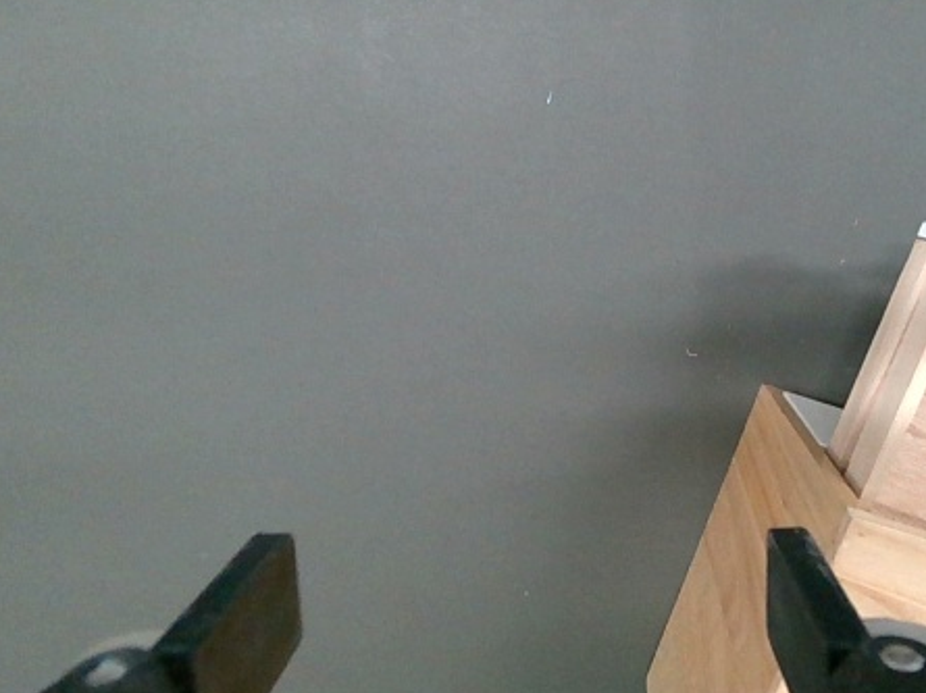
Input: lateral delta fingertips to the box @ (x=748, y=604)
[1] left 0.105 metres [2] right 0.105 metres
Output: 2
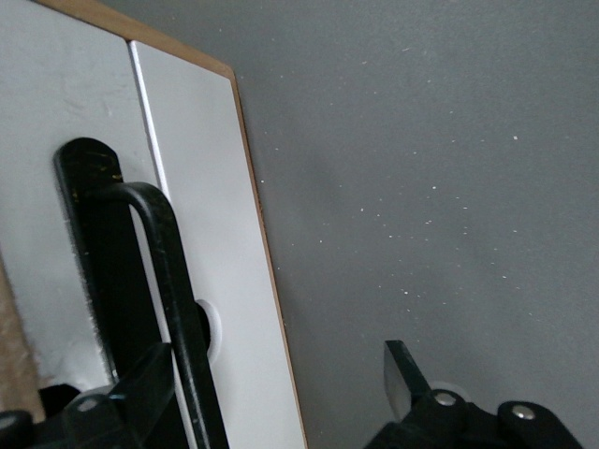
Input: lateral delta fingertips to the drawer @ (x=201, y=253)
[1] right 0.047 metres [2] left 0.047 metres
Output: 2
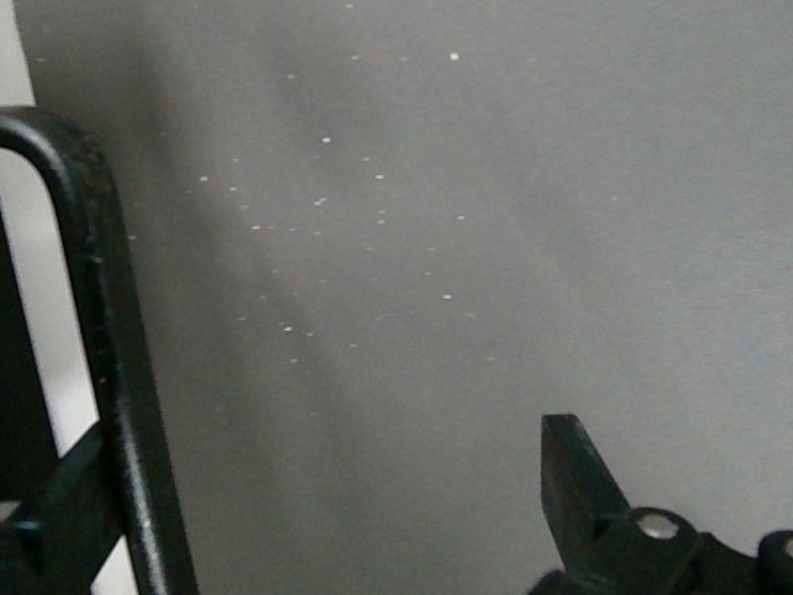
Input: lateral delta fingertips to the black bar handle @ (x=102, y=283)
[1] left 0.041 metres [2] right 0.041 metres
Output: 1
